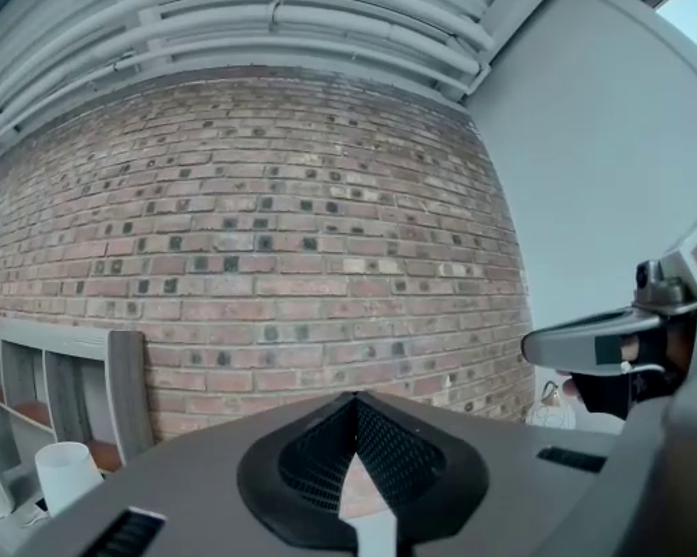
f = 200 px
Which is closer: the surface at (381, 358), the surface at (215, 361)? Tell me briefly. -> Looks like the surface at (215, 361).
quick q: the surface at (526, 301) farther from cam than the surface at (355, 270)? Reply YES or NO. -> YES
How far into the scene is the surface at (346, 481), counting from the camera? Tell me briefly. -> 407 mm from the camera.
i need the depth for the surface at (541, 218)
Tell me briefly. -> Approximately 698 mm.
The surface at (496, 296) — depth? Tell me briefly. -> 678 mm or so.
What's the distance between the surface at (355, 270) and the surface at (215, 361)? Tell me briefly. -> Roughly 425 mm in a straight line.
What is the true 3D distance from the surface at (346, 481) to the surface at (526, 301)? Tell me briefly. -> About 963 mm apart.
